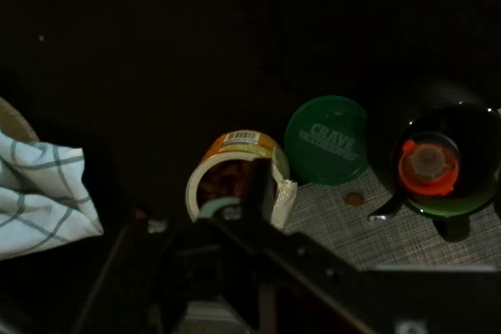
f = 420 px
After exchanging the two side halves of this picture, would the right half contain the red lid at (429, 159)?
No.
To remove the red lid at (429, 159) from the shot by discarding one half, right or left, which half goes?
Right.
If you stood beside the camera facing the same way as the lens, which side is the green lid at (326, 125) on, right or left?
Right.
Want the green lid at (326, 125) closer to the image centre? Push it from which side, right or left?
Right.
